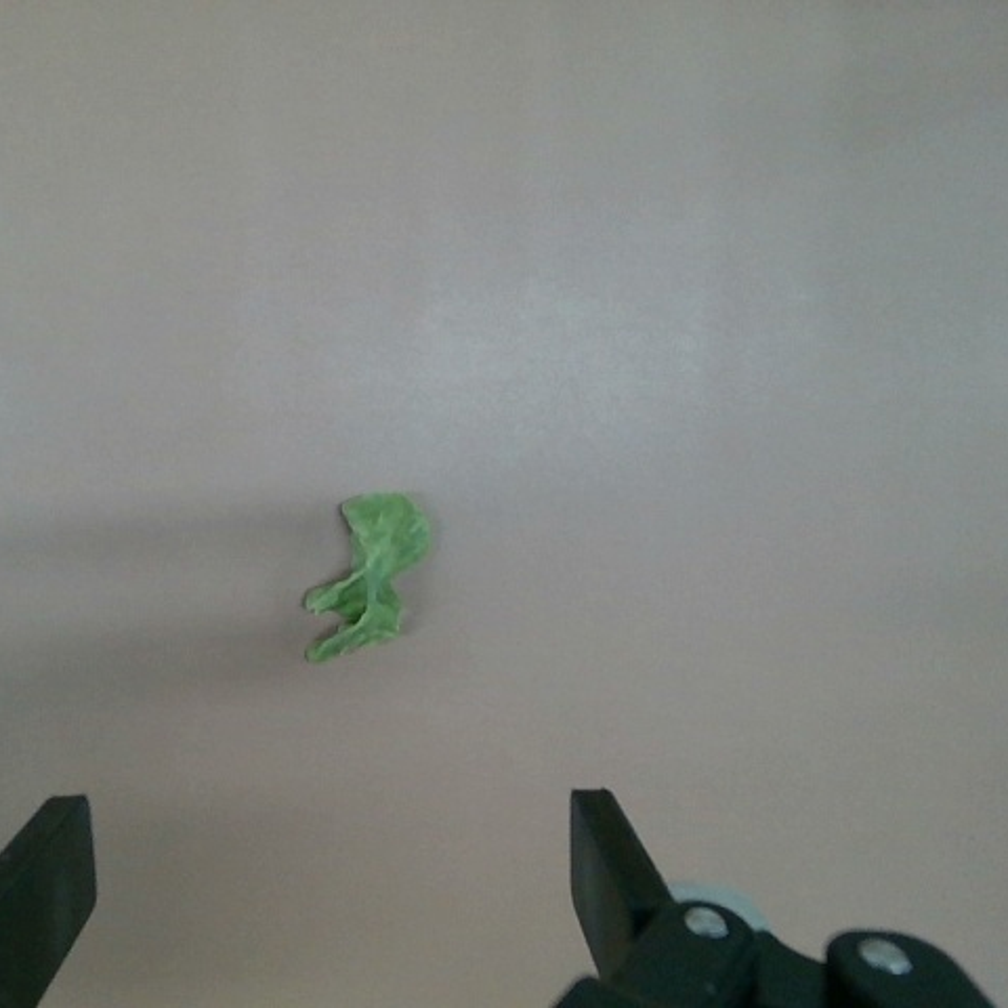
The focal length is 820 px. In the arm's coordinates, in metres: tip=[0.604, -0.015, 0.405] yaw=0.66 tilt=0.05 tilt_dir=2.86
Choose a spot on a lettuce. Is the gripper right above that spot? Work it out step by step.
Lettuce: at (372, 578)
Spot straight below the gripper: (382, 548)
Error right in the picture ~ -0.008 m
Error up in the picture ~ -0.019 m
Picture right, in the arm's axes = (cos(yaw), sin(yaw)) = (cos(0.66), sin(0.66)) = (0.790, 0.613)
Picture up, in the arm's axes = (-sin(yaw), cos(yaw)) = (-0.613, 0.790)
Move = error right * picture right + error up * picture up = -0.008 * (0.790, 0.613) + (-0.019) * (-0.613, 0.790) = (0.005, -0.020) m
Goal = tip + move = (0.604, -0.015) + (0.005, -0.020) = (0.609, -0.035) m
Distance to move = sqrt(0.005**2 + (-0.020)**2) = 0.021 m
Lined up (within 0.02 m)? 0.021 >= 0.02, so no
